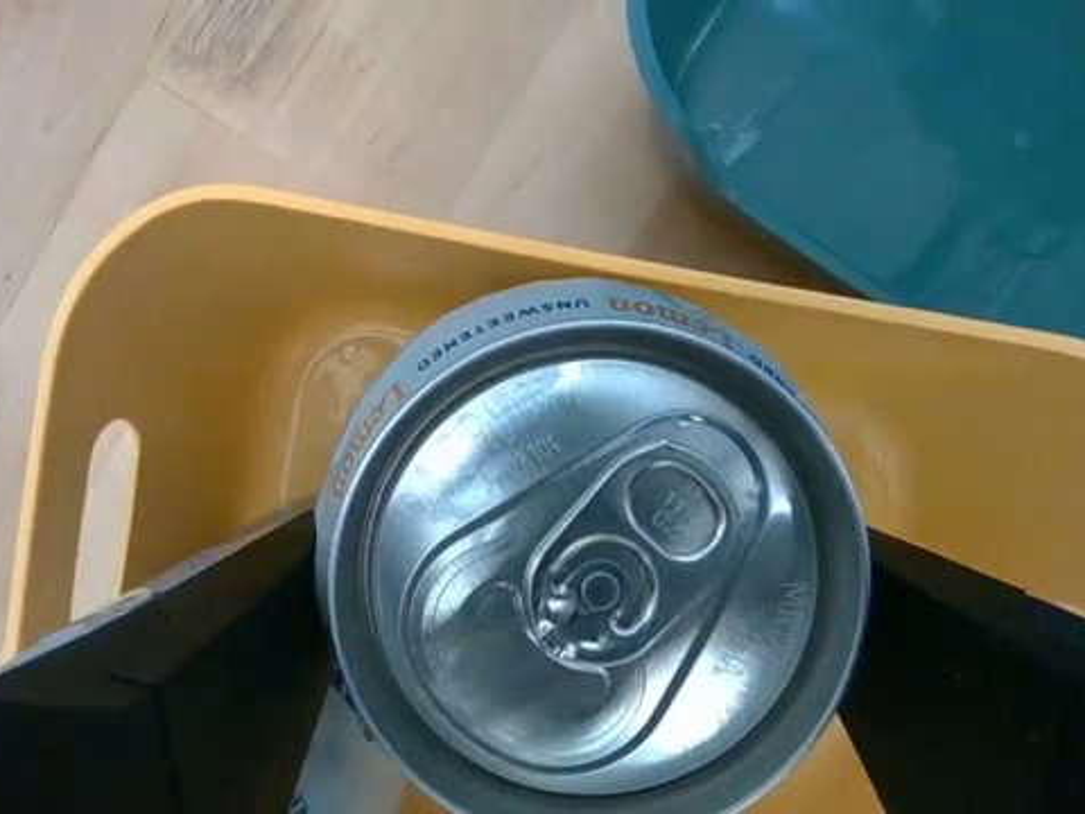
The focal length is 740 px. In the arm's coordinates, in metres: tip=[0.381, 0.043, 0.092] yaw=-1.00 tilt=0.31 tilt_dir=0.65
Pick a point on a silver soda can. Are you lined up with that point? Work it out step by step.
Silver soda can: pixel (593, 604)
Going straight down, the gripper lands at: (582, 542)
Error right in the image ≈ -0.001 m
Error up in the image ≈ 0.001 m
Image right, in the arm's axes = (cos(yaw), sin(yaw)) = (cos(-1.00), sin(-1.00)) = (0.540, -0.841)
Image up, in the arm's axes = (-sin(yaw), cos(yaw)) = (0.841, 0.540)
Move = error right * image right + error up * image up = -0.001 * (0.540, -0.841) + 0.001 * (0.841, 0.540) = (0.000, 0.001) m
New position = tip + move = (0.381, 0.043) + (0.000, 0.001) = (0.381, 0.044) m
Distance to move = sqrt(0.000^2 + 0.001^2) = 0.001 m
Lined up (within 0.02 m)? 0.001 < 0.02, so yes
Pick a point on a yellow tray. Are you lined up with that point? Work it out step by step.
Yellow tray: pixel (193, 295)
Going straight down, the gripper lands at: (582, 542)
Error right in the image ≈ -0.078 m
Error up in the image ≈ 0.043 m
Image right, in the arm's axes = (cos(yaw), sin(yaw)) = (cos(-1.00), sin(-1.00)) = (0.540, -0.841)
Image up, in the arm's axes = (-sin(yaw), cos(yaw)) = (0.841, 0.540)
Move = error right * image right + error up * image up = -0.078 * (0.540, -0.841) + 0.043 * (0.841, 0.540) = (-0.006, 0.089) m
New position = tip + move = (0.381, 0.043) + (-0.006, 0.089) = (0.375, 0.132) m
Distance to move = sqrt((-0.006)^2 + 0.089^2) = 0.089 m
Lined up (within 0.02 m)? 0.089 >= 0.02, so no
